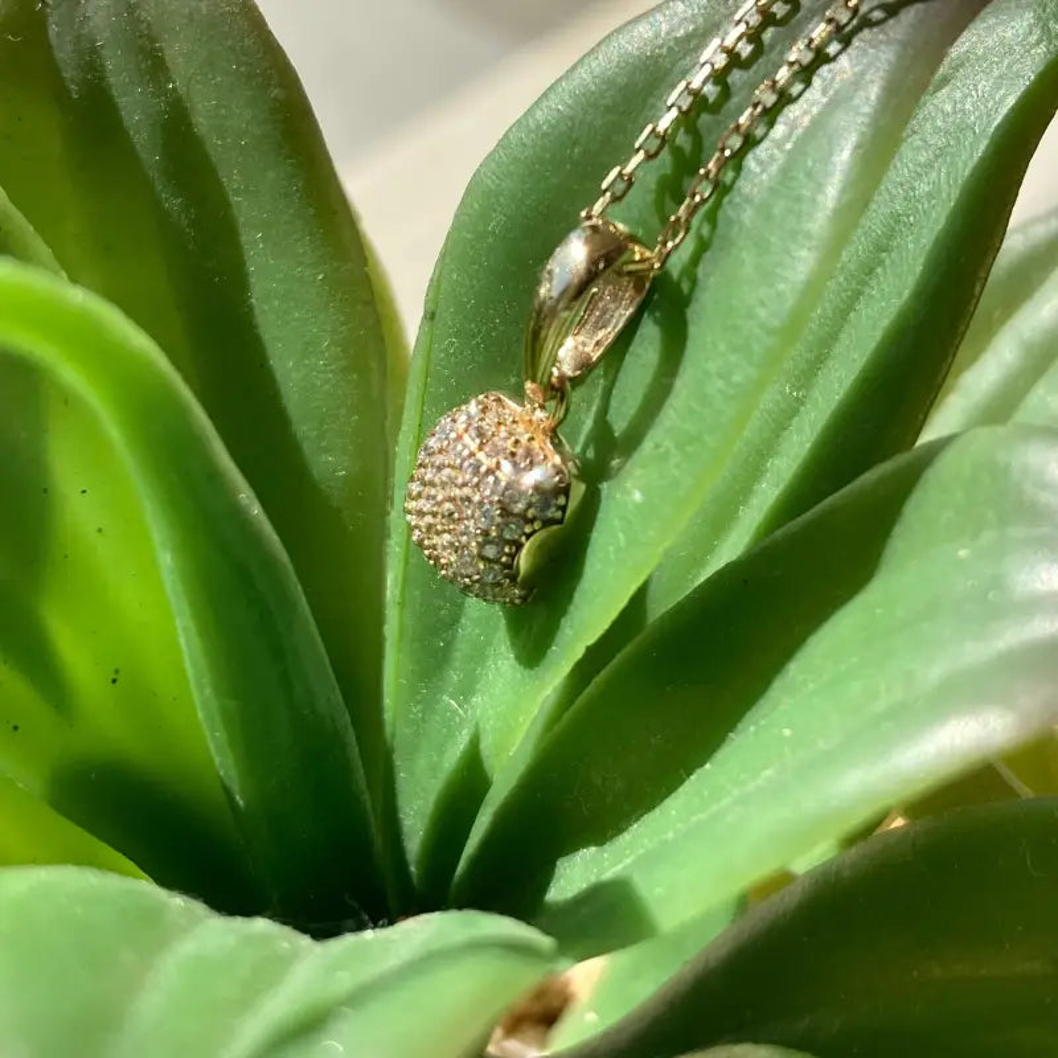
Q: Work out how far the cushion-shaped pendant at <487, 493> is from the camera's viewpoint. Give it in m. No need to be exact.
A: 0.09
Q: For this image, determine the depth of the pendant at <521, 443>. Give it in m. No need to be exact.
A: 0.09
Q: How far off is the pendant loop from whoever took this picture in m? No need to be exact.
A: 0.09
